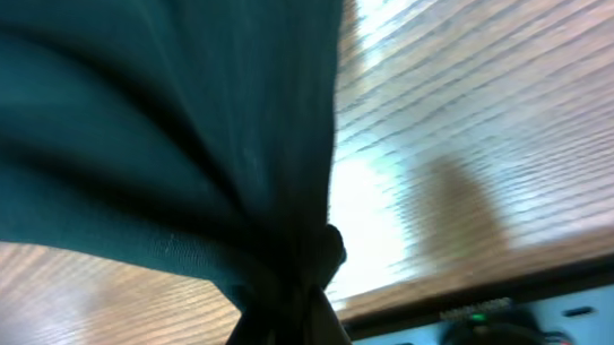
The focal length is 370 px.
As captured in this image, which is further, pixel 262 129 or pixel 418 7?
pixel 262 129

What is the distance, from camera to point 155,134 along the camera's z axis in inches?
9.49

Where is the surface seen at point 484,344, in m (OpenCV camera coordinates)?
(0.103, 0.100, 0.218)

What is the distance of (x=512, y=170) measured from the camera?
0.225 metres

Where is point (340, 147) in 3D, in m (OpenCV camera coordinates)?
(0.021, -0.016, 0.238)

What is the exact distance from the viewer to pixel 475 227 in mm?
246

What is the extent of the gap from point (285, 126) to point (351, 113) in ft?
0.134

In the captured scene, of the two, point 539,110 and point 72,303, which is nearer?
point 539,110

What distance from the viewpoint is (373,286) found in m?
0.282

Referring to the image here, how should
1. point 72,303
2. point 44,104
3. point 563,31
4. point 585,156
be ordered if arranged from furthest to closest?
point 72,303 > point 44,104 > point 585,156 > point 563,31

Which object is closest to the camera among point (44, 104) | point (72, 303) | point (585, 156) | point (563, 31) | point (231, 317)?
point (563, 31)

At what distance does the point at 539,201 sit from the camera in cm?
23.1

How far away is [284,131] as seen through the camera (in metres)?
0.226

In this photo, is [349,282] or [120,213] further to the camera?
[349,282]

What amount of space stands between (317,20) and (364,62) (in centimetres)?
3.6

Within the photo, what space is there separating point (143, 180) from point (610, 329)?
33.1 centimetres

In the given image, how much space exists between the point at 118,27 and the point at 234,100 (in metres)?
0.085

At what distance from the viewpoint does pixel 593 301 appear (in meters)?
0.243

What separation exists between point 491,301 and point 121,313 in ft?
1.065

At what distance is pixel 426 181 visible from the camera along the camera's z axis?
0.780ft

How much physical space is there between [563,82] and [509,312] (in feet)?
0.499

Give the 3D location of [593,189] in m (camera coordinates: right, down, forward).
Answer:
(0.168, 0.010, 0.223)

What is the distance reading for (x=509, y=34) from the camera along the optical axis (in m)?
0.195
